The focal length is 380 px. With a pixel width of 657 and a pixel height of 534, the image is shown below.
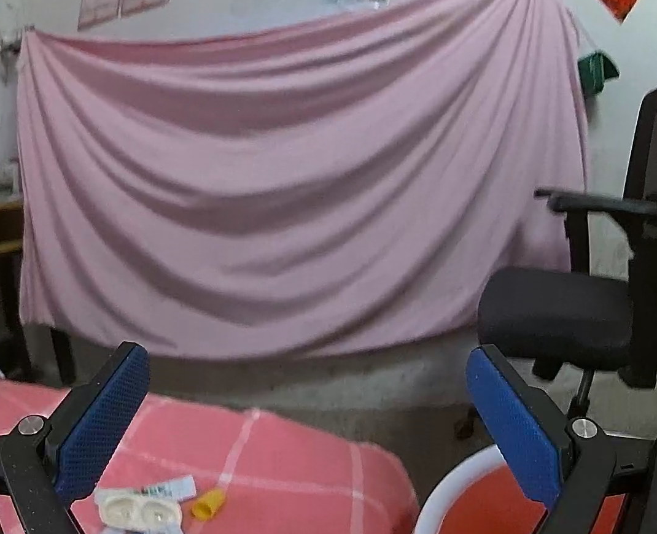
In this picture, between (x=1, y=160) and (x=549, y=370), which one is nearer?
(x=549, y=370)

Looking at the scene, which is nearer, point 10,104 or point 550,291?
point 550,291

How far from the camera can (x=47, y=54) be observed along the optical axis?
87.9 cm

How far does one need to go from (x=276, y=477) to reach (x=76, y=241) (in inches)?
41.60

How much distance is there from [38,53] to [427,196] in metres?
1.394

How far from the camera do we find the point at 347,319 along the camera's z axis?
1016mm

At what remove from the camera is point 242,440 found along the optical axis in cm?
30.5

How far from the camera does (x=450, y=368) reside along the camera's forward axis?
44.09 inches

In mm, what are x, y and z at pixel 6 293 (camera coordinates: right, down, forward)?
(-1280, 138, 1103)

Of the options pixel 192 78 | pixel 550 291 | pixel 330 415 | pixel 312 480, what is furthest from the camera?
pixel 330 415

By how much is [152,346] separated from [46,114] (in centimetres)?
84.8

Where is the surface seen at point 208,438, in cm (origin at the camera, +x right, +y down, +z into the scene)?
(-10.5, 15.7, 30.4)

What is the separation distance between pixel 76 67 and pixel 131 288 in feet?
2.504

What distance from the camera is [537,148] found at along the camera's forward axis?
0.930m

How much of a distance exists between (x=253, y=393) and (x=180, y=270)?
0.471 meters

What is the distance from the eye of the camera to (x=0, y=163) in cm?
93.9

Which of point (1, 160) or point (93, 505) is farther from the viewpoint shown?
point (1, 160)

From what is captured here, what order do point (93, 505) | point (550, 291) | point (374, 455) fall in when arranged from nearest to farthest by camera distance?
point (93, 505) < point (374, 455) < point (550, 291)

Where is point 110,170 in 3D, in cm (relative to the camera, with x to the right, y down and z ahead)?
(-64.6, -27.7, 95.9)

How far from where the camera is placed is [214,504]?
21.4 cm

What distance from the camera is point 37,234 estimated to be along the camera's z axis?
93.6cm

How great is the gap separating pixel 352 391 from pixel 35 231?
44.93 inches

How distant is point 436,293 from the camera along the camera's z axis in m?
1.027
